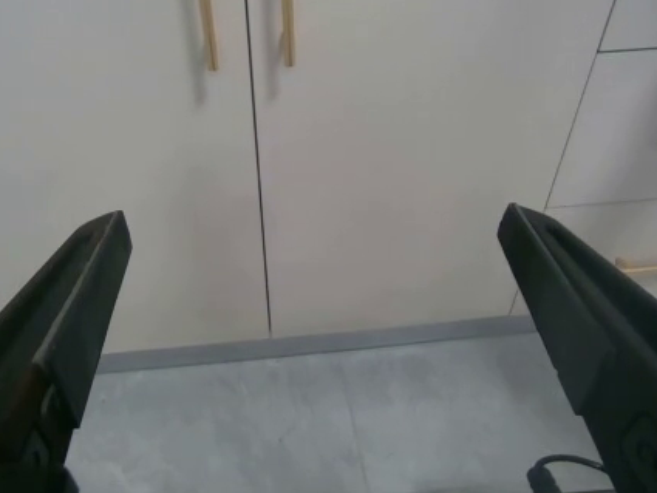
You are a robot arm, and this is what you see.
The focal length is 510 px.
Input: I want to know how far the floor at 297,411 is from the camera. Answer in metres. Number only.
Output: 0.878
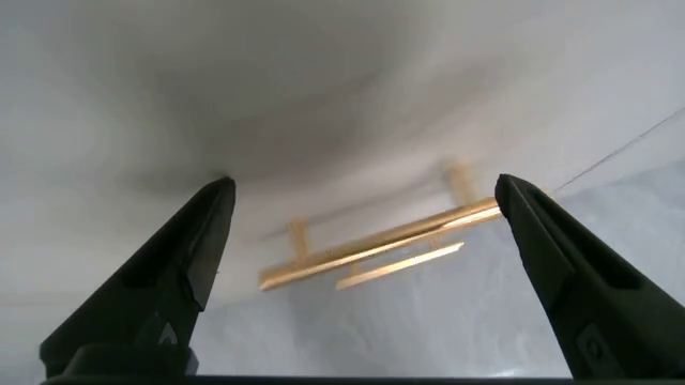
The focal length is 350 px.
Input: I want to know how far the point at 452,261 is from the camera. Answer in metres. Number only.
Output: 0.629
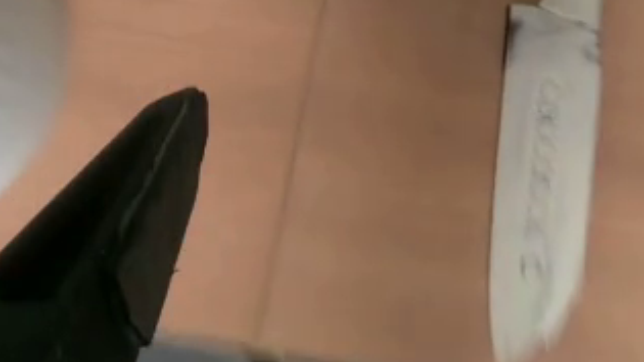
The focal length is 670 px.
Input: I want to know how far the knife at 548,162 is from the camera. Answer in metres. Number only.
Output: 0.300
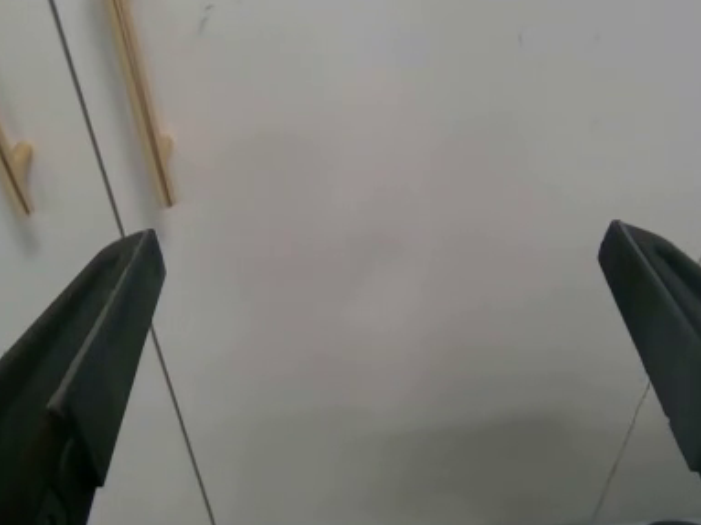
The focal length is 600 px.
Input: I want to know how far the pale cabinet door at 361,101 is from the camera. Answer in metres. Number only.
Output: 0.325
